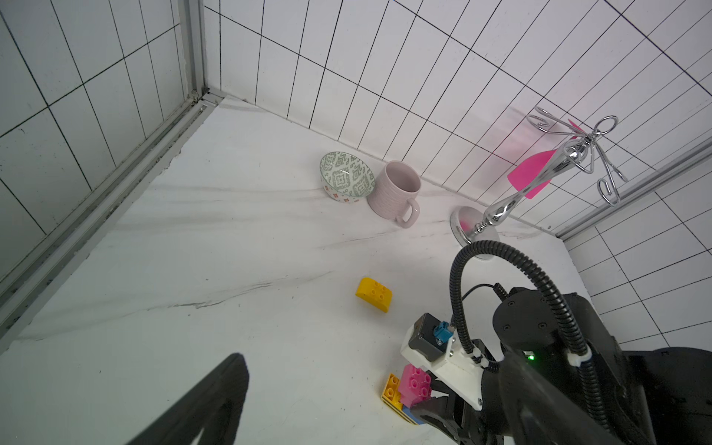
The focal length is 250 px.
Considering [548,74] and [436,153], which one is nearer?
[548,74]

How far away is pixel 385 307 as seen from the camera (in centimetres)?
42.5

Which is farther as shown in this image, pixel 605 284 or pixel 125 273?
pixel 605 284

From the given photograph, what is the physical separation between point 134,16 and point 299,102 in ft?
0.919

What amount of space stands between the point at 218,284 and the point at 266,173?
0.720 ft

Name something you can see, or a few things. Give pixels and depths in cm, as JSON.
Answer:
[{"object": "loose yellow oblong brick", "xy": [373, 294], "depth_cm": 42.3}, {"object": "blue brick", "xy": [406, 409], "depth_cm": 33.5}]

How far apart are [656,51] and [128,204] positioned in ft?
3.143

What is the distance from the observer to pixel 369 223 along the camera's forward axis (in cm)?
53.0

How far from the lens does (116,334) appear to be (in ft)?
0.908

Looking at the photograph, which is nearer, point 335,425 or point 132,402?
point 132,402

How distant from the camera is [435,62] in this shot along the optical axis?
20.20 inches

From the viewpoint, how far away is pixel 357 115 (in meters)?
0.594

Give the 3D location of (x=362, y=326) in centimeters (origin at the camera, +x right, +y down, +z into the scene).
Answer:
(-1.0, 15.5, 40.3)

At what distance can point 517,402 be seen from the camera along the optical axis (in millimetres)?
82

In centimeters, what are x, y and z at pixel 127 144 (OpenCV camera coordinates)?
(-40.1, -12.3, 41.5)

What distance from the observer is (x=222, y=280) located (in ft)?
1.150

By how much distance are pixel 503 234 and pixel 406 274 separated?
397 mm

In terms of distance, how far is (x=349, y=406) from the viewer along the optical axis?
1.102ft
